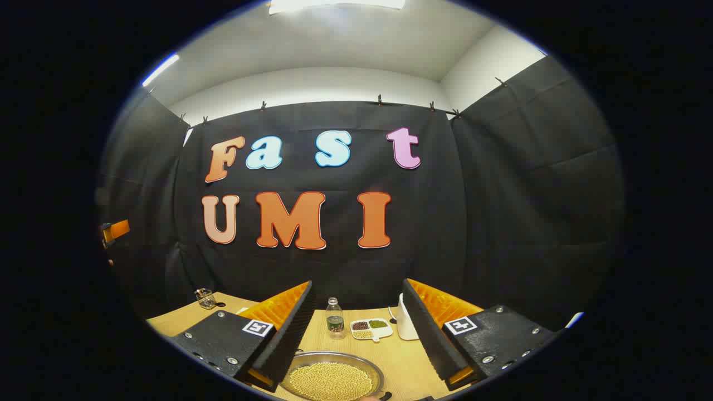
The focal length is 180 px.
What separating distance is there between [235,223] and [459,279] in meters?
1.288

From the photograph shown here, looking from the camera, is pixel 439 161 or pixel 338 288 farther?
pixel 439 161

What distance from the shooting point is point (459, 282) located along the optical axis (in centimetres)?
83.8

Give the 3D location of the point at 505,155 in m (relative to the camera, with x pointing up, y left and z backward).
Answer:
(0.297, -0.786, -0.668)

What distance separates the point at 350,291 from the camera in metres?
0.796

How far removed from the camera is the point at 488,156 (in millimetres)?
777

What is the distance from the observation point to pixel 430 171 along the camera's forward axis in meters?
0.942

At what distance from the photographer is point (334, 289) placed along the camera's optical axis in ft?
2.587

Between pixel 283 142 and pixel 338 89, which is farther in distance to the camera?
pixel 338 89

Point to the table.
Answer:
(406, 362)

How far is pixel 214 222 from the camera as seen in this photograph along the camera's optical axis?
0.736 m

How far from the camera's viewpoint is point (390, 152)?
0.930 meters

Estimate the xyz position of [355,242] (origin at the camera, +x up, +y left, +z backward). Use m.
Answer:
(-0.203, 0.009, -0.835)

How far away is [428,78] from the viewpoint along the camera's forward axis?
1.560 metres

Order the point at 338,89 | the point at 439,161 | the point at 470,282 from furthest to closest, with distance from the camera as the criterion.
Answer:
the point at 338,89 → the point at 439,161 → the point at 470,282

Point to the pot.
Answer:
(332, 380)

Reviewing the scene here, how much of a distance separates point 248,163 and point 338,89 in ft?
4.153

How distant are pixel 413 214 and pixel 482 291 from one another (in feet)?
2.119

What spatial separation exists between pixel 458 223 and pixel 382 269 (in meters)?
0.523
